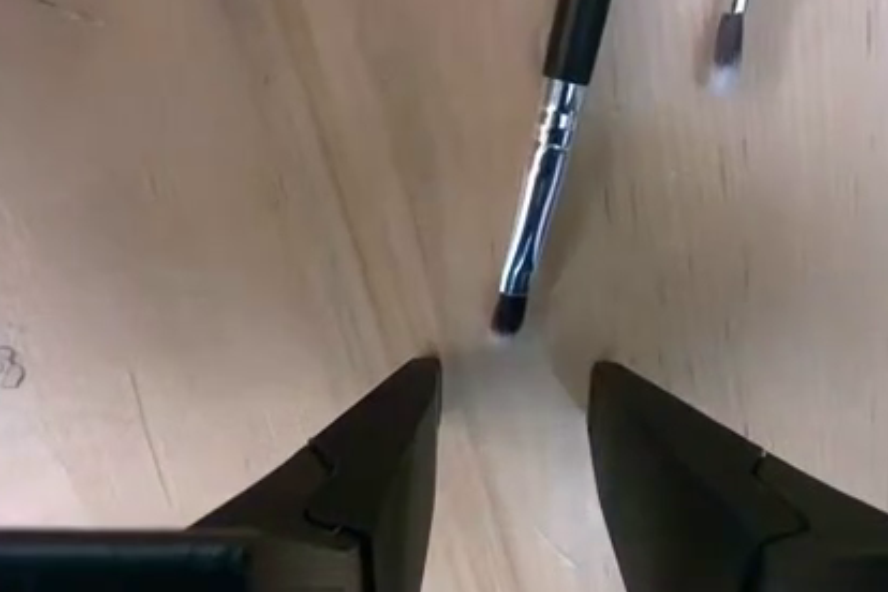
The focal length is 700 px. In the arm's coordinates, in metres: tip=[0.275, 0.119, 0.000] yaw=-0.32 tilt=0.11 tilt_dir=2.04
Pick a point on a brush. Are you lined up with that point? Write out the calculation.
Brush: pixel (593, 5)
Where the gripper would land: (517, 404)
Error right in the picture ≈ 0.008 m
Error up in the picture ≈ 0.058 m
Picture right, in the arm's axes = (cos(yaw), sin(yaw)) = (cos(-0.32), sin(-0.32)) = (0.949, -0.315)
Picture up, in the arm's axes = (-sin(yaw), cos(yaw)) = (0.315, 0.949)
Move = error right * picture right + error up * picture up = 0.008 * (0.949, -0.315) + 0.058 * (0.315, 0.949) = (0.026, 0.053) m
Goal = tip + move = (0.275, 0.119) + (0.026, 0.053) = (0.301, 0.172) m
Length of the move = sqrt(0.026^2 + 0.053^2) = 0.059 m
Lined up (within 0.02 m)? 0.059 >= 0.02, so no
